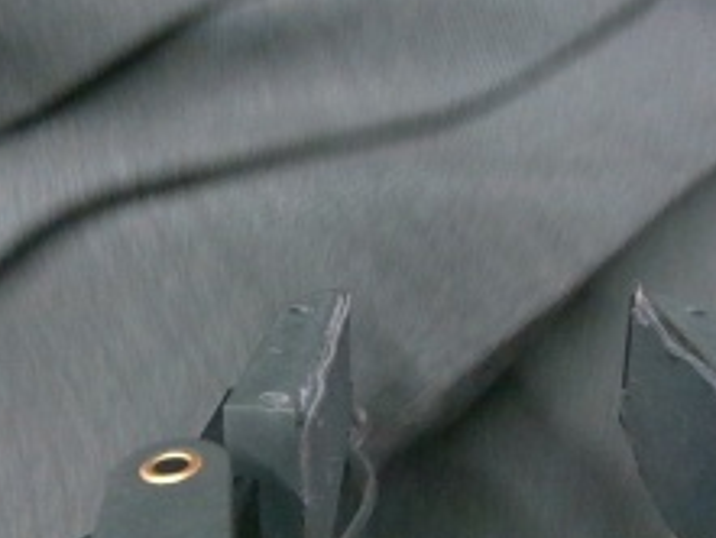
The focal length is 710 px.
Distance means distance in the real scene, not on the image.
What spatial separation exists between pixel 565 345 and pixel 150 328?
0.088m

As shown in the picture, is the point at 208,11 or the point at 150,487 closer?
the point at 150,487

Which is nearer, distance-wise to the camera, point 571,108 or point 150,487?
point 150,487

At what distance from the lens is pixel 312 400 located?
0.074 metres

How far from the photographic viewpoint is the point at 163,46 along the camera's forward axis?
19.0 centimetres

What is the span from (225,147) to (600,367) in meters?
0.103

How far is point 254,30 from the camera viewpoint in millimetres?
192

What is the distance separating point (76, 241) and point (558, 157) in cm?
11.5

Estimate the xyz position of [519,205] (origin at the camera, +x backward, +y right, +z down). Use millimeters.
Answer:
(-164, 39, -15)

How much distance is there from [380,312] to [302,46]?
0.083 m

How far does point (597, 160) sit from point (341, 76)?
7.0 cm

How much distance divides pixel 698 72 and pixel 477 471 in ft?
0.426

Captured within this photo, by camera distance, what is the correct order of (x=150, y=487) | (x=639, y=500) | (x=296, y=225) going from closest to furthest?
1. (x=150, y=487)
2. (x=639, y=500)
3. (x=296, y=225)

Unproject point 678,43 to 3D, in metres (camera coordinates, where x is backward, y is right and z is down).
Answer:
(-0.194, 0.091, -0.064)

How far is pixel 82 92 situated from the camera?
187 millimetres

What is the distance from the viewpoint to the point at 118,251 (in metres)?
0.161

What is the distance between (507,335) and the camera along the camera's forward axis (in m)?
0.143

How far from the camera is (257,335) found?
14.6 centimetres

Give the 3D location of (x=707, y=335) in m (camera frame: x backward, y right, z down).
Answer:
(-0.078, 0.041, 0.008)

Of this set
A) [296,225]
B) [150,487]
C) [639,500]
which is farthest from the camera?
[296,225]

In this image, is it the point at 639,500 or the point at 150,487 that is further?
the point at 639,500

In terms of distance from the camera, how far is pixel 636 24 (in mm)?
199

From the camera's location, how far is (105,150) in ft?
0.580
